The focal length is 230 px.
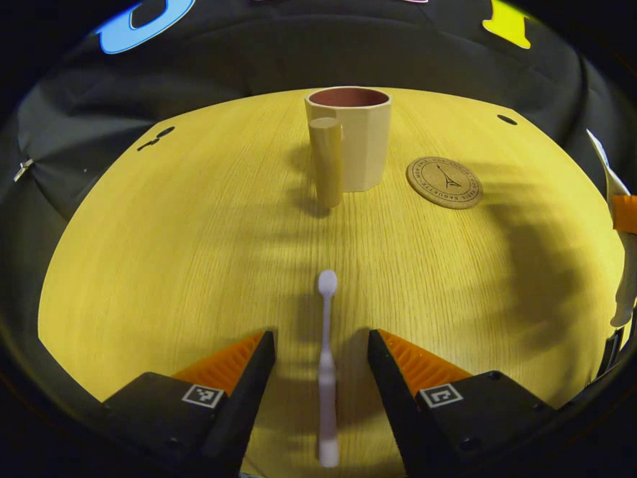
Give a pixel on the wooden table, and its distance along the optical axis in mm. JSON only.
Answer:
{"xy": [187, 247], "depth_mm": 212}

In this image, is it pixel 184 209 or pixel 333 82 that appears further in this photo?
pixel 333 82

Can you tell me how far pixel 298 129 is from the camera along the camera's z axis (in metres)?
0.32

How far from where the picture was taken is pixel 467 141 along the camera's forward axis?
0.27 metres

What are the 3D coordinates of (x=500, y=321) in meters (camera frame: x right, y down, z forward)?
(0.151, 0.078, 0.135)

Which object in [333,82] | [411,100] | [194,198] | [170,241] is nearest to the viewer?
[170,241]

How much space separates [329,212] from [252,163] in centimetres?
14.3

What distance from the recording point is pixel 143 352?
0.14 metres

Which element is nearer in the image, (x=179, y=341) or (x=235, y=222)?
(x=179, y=341)

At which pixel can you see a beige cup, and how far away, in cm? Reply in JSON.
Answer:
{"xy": [359, 144], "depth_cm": 18.0}

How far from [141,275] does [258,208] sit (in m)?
0.16

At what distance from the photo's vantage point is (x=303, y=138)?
0.30 meters

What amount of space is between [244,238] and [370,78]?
1.677ft

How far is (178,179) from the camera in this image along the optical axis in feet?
0.93

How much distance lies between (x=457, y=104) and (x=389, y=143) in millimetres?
314

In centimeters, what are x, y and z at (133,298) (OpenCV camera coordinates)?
(-19.7, 7.2, 17.9)

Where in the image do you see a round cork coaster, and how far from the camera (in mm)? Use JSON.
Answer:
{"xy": [444, 182], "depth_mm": 221}

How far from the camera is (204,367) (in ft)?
0.30

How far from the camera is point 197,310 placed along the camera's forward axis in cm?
17.1

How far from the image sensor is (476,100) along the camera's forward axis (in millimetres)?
400

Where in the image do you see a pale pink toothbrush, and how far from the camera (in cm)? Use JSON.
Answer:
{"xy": [327, 361], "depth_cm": 13.9}
